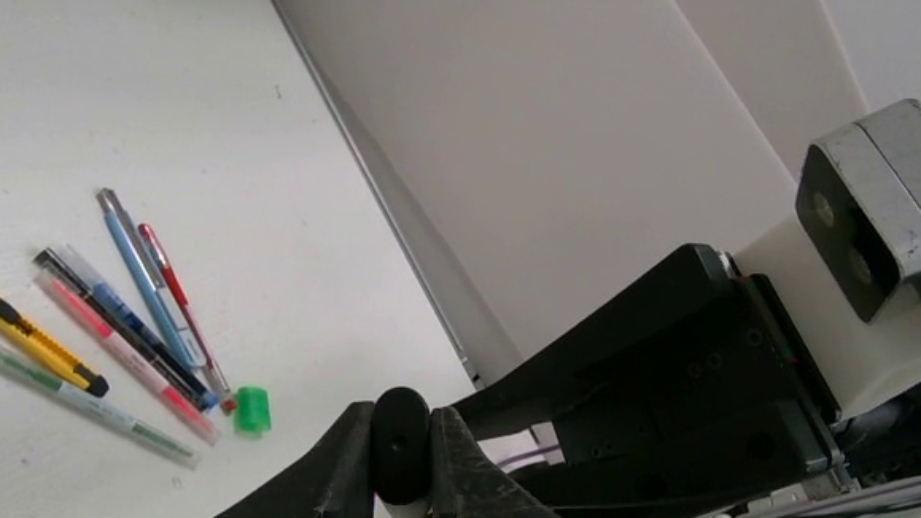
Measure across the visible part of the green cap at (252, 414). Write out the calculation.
Physical span ≈ 3.4 cm
Opposite edges: (252, 386), (252, 432)
Span in the image = 432 − 386 = 46 px
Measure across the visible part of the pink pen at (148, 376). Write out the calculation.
Physical span ≈ 15.1 cm
Opposite edges: (39, 273), (215, 439)
Span in the image = √((215 − 39)² + (439 − 273)²) = 242 px
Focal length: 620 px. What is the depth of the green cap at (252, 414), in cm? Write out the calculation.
Depth = focal length × physical span / span in the image = 620 × 3.4 / 46 = 45.8 cm
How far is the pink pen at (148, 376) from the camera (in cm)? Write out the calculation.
Depth = focal length × physical span / span in the image = 620 × 15.1 / 242 = 38.7 cm
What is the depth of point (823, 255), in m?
0.17
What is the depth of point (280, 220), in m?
0.61
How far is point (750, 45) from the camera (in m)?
0.74
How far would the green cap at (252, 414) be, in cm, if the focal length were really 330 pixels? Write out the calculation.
Depth = focal length × physical span / span in the image = 330 × 3.4 / 46 = 24.4 cm
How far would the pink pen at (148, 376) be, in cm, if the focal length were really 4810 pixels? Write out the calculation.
Depth = focal length × physical span / span in the image = 4810 × 15.1 / 242 = 300.1 cm
